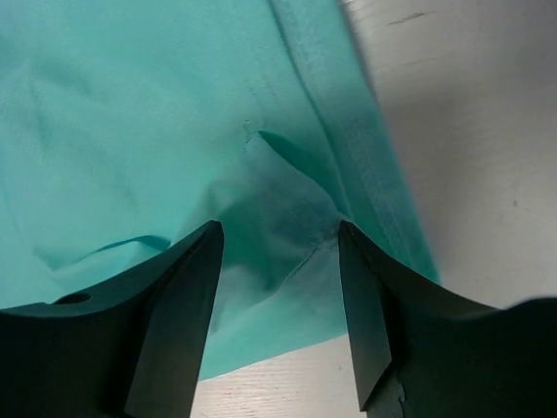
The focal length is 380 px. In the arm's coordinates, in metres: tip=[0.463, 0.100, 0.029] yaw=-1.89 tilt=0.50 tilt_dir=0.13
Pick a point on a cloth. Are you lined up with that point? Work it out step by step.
Cloth: pixel (171, 89)
Going straight down, the gripper lands at: (281, 228)
Gap right in the picture: about -0.046 m
Gap up in the picture: about 0.050 m
Picture right, in the arm's axes = (cos(yaw), sin(yaw)) = (cos(-1.89), sin(-1.89)) = (-0.314, -0.949)
Picture up, in the arm's axes = (-sin(yaw), cos(yaw)) = (0.949, -0.314)
Move = gap right * picture right + gap up * picture up = -0.046 * (-0.314, -0.949) + 0.050 * (0.949, -0.314) = (0.062, 0.028) m
New position = tip + move = (0.463, 0.100) + (0.062, 0.028) = (0.525, 0.128) m
Distance to move = sqrt(0.062^2 + 0.028^2) = 0.068 m
Lined up (within 0.02 m)? 0.068 >= 0.02, so no
